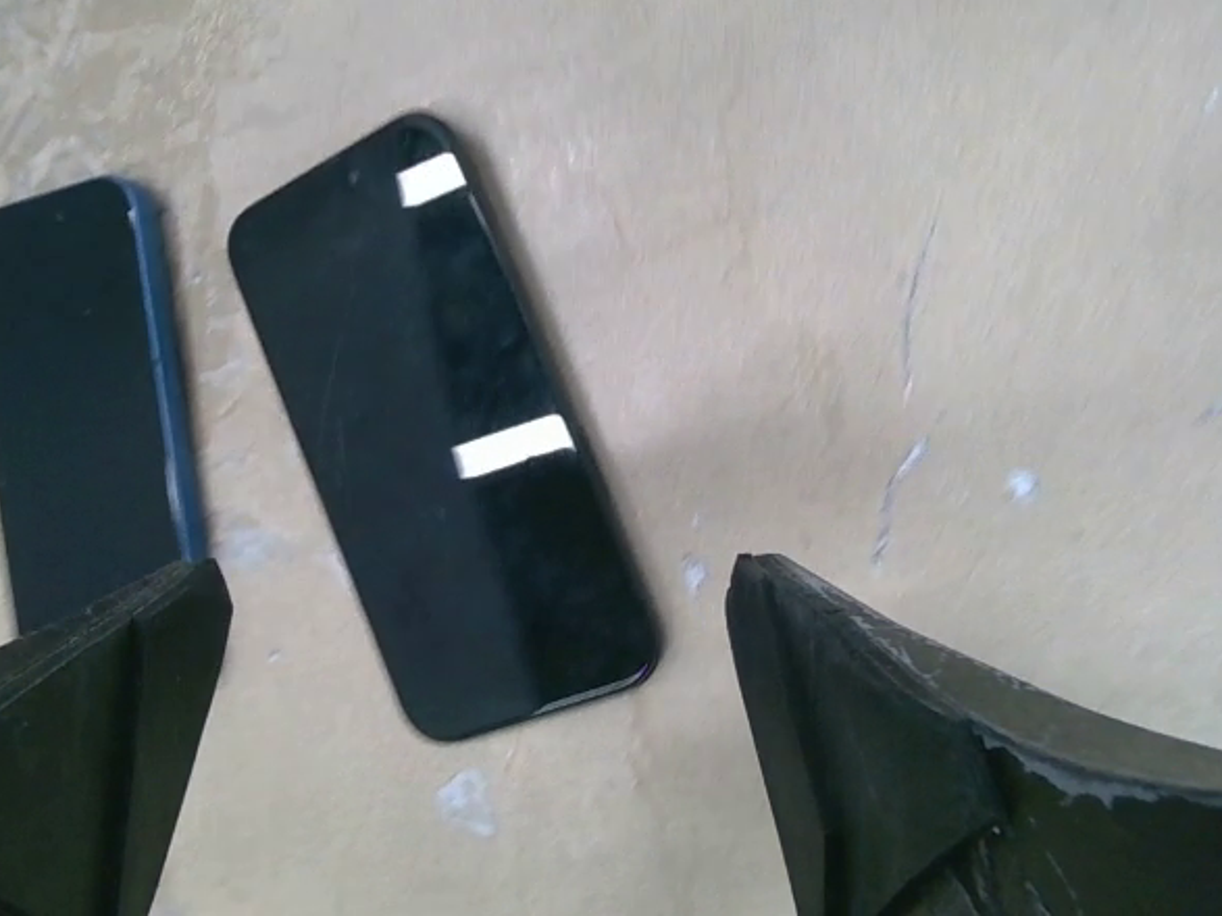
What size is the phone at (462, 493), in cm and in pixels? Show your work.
Actual size: about 14.6 cm
Opposite edges: (332, 159), (548, 711)
Size in the image = sqrt((548 - 332)^2 + (711 - 159)^2) = 593 px
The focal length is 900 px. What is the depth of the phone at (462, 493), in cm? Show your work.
Distance = focal length * actual size / size in the image = 900 * 14.6 / 593 = 22.2 cm
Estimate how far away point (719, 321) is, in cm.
20.2
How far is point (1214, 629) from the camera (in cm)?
17.2
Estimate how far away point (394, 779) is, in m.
0.234
